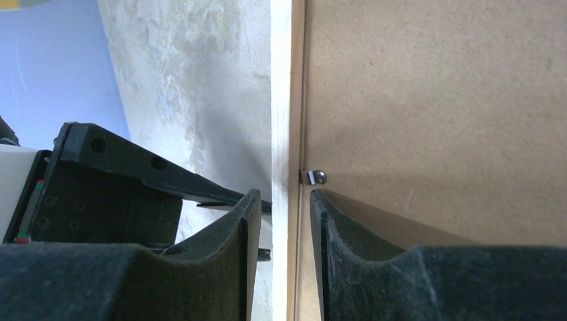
Operator: Estimate the camera's range to pixel (53,253).
Robot: Looks like 34 millimeters.
Operator: Tell me: pixel (518,21) or pixel (244,214), which is nearer the camera?
Robot: Pixel (518,21) is closer to the camera.
Operator: Work out how far pixel (93,62) is from pixel (244,214).
Robot: Around 499 millimeters, point to point.
